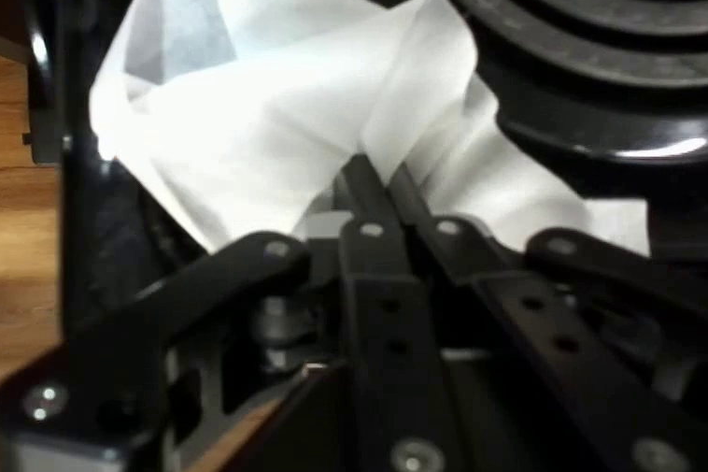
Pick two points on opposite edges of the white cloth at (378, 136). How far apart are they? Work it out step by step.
True size ~ 14.0 cm
Edge pixels: (105, 59), (645, 211)
Size in the image = sqrt((645 - 105)**2 + (211 - 59)**2) = 561 px
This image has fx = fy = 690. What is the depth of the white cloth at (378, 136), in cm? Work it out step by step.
Depth = focal length * true size / size in the image = 690 * 14.0 / 561 = 17.2 cm
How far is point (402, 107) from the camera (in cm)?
16.6
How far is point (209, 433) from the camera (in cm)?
10.6
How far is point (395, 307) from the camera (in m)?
0.097
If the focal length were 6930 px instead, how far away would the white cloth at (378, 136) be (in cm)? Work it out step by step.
Depth = focal length * true size / size in the image = 6930 * 14.0 / 561 = 172.9 cm
